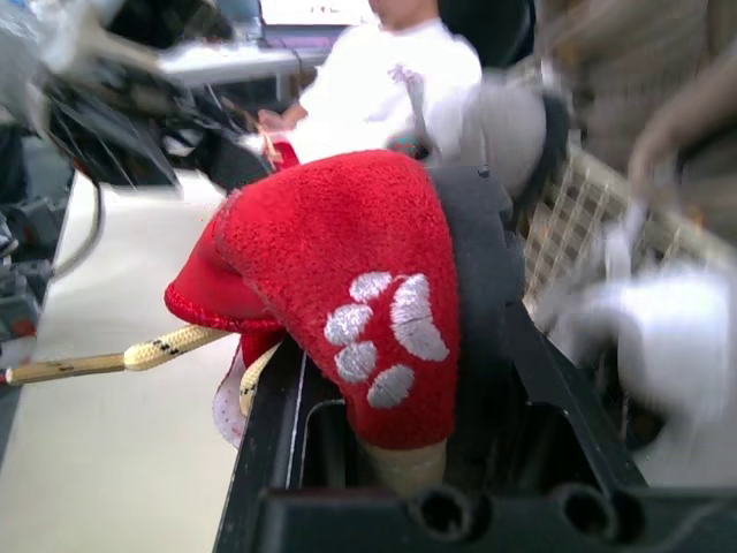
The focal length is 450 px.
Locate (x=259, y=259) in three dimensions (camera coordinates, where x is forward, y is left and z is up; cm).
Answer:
(6.2, 1.4, 0.2)

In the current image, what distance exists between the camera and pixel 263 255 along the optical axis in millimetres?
62

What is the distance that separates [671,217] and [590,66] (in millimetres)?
76

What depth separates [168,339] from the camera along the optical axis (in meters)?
0.086

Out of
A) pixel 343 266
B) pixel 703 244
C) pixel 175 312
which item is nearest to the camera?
pixel 343 266

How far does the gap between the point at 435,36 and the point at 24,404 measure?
864 mm

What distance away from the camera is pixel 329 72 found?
91.6cm

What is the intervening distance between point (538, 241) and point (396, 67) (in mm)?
770

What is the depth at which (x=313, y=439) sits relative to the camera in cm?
6.1

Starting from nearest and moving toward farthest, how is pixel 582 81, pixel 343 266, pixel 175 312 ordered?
1. pixel 343 266
2. pixel 175 312
3. pixel 582 81

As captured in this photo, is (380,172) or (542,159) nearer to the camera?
(380,172)

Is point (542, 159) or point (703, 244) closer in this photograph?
point (703, 244)

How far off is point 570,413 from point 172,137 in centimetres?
22.0

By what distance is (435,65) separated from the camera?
86.3 cm

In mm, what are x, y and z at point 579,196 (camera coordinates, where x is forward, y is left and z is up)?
(180, -86, 30)

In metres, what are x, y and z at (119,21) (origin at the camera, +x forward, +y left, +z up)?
(0.196, 0.105, 0.108)

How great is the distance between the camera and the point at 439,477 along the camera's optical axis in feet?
0.218

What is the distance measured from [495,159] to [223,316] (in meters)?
0.153

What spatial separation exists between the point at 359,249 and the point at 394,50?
92.1 cm

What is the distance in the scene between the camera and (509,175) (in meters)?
0.201

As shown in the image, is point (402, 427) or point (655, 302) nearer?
point (402, 427)

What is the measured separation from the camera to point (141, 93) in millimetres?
207

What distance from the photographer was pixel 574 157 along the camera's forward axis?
7.51 inches
